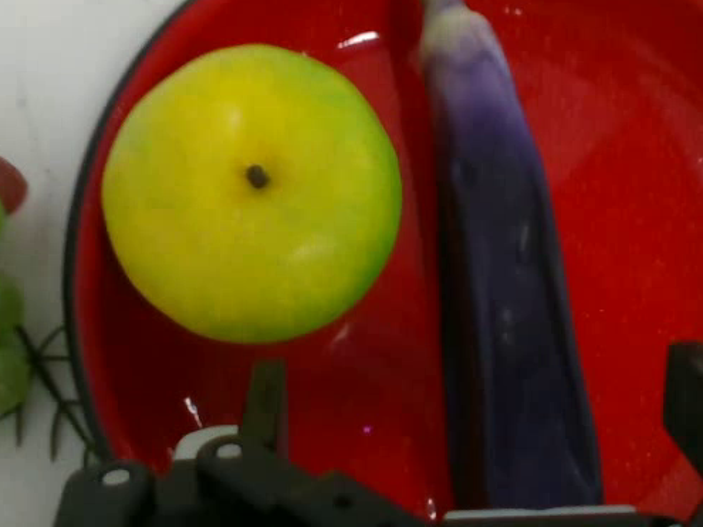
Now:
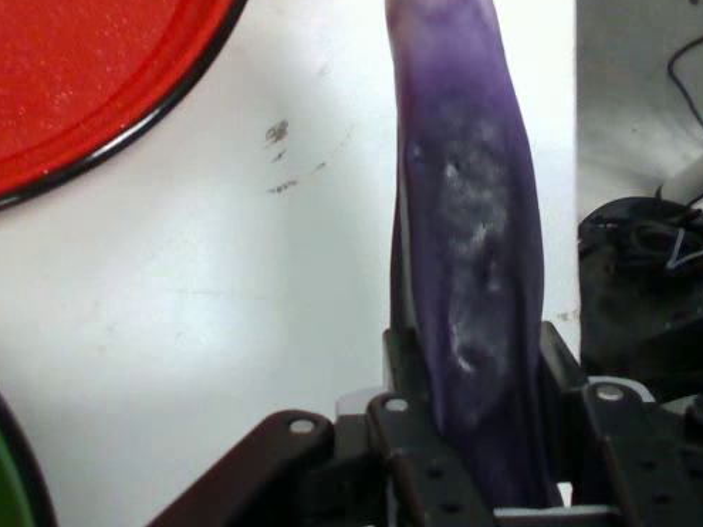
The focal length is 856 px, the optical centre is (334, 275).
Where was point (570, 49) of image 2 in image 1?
out of view
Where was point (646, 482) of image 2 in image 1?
on the gripper
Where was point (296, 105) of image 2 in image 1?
out of view
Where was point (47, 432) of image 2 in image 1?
out of view
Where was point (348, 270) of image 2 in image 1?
out of view
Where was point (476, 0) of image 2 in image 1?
moved
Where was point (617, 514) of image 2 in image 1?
on the gripper
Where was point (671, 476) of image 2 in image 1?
on the gripper
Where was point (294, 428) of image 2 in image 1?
on the gripper
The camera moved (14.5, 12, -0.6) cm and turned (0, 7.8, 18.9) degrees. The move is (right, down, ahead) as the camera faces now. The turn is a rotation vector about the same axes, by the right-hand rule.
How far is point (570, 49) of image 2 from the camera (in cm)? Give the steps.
Same point in image 1: out of view, so can't triangulate
Depth by eye ≈ 31.2 cm
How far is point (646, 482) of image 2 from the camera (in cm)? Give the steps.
Same point in image 1: it moves with the camera, so can't triangulate
Depth by eye ≈ 11.5 cm
